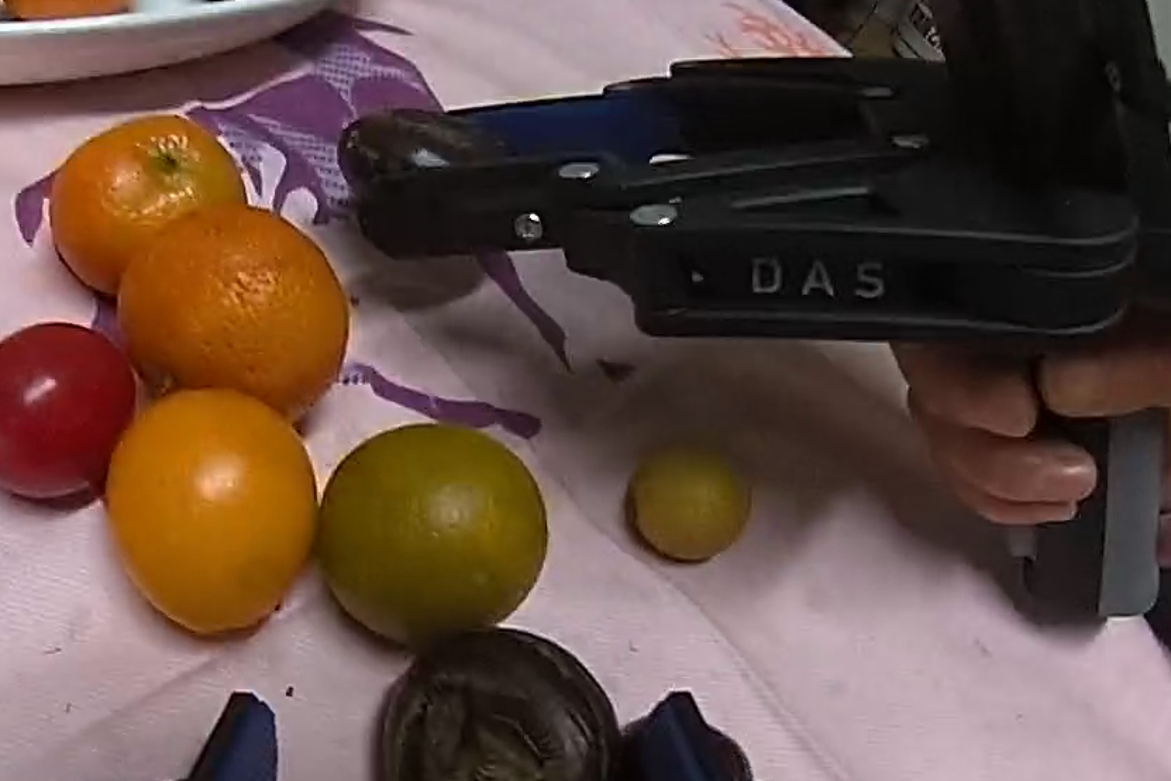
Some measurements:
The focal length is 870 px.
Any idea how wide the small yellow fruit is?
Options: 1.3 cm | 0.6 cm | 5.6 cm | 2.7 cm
2.7 cm
